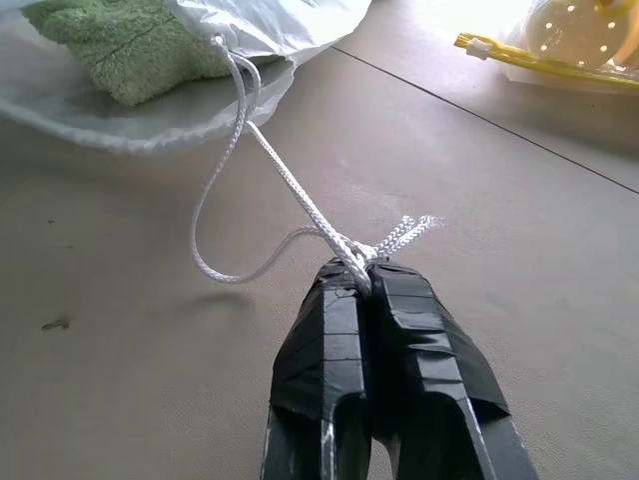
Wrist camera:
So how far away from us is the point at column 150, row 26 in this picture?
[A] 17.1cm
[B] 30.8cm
A
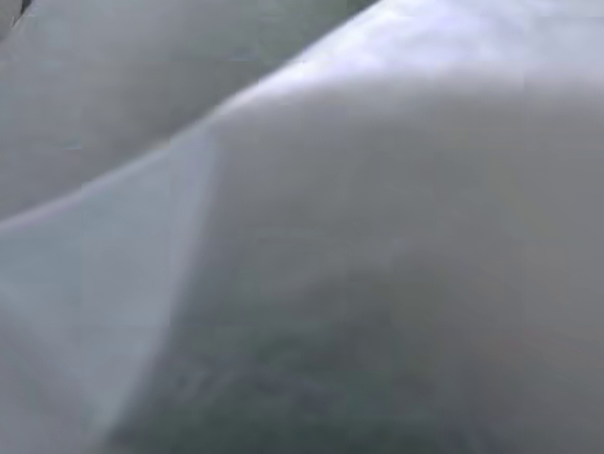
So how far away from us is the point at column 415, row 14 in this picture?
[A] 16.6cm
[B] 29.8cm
A
